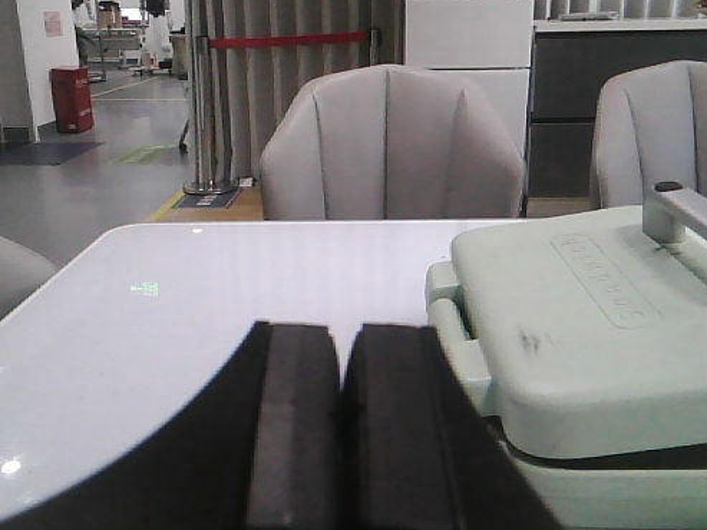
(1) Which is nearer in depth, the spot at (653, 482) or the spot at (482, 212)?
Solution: the spot at (653, 482)
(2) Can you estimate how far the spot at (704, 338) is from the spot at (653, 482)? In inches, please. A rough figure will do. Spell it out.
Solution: three inches
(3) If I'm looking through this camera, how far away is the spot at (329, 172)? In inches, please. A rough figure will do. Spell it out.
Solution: fifty-three inches
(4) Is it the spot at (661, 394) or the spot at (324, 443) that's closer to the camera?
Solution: the spot at (324, 443)
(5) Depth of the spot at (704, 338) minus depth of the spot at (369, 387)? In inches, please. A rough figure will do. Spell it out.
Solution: ten inches
